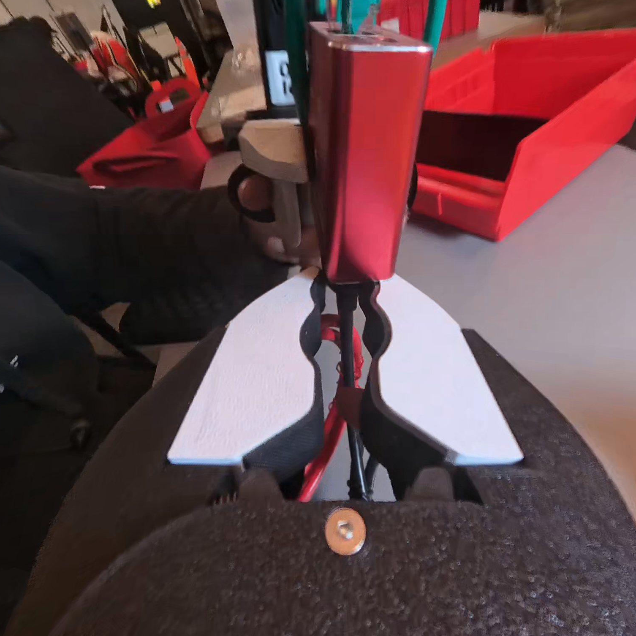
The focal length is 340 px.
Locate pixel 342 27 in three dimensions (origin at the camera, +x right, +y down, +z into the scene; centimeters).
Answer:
(0.6, -7.4, 8.0)

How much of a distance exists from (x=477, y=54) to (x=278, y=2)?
1.284 feet

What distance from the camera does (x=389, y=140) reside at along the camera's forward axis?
0.268ft

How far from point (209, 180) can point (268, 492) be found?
0.664 metres

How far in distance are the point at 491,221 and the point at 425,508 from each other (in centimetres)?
29.6

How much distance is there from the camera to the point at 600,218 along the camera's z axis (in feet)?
0.978

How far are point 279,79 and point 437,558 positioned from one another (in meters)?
0.250

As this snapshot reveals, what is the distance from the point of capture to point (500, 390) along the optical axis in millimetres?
74

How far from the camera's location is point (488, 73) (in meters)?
0.447

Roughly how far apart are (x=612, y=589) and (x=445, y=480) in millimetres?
24

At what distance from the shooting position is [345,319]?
0.431ft

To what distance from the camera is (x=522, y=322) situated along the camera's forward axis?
25.3 cm

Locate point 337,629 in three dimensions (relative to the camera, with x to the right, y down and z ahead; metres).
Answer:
(0.003, 0.037, 0.044)

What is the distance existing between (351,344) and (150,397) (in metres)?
0.075

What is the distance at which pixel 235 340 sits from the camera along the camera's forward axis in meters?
0.094

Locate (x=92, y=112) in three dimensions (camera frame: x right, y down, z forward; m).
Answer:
(-0.623, -0.581, 0.964)

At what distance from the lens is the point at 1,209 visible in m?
0.315

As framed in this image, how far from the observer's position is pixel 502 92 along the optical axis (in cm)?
45.7
